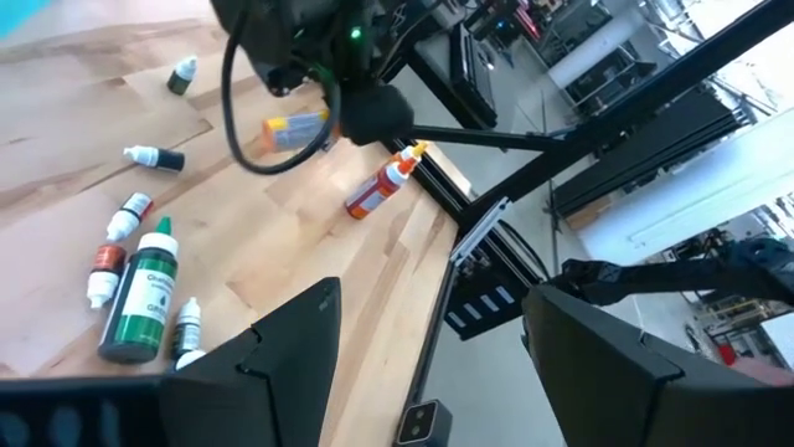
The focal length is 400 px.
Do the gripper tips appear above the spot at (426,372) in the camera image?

Yes.

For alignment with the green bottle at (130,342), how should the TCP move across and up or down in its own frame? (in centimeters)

Left 18.9 centimeters, down 10.5 centimeters.

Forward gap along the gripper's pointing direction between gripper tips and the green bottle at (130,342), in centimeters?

12.4 centimeters.

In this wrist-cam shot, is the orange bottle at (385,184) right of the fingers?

No.

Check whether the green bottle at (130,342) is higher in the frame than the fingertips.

No.

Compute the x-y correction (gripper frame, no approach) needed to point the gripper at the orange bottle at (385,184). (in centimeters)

Left 3.1 centimeters, down 6.5 centimeters.

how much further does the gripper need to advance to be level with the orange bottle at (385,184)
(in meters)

0.397 meters.

